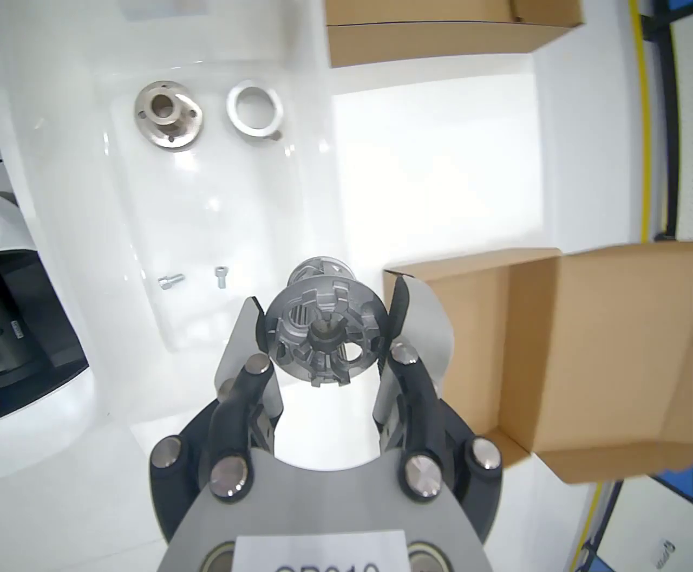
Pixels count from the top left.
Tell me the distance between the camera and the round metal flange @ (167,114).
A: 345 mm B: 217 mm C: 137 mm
B: 217 mm
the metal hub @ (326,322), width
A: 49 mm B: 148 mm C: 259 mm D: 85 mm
A: 49 mm
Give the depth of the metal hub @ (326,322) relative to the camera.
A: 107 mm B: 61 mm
A: 107 mm
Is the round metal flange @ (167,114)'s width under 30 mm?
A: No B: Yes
A: No
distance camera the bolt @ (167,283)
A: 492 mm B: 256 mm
B: 256 mm
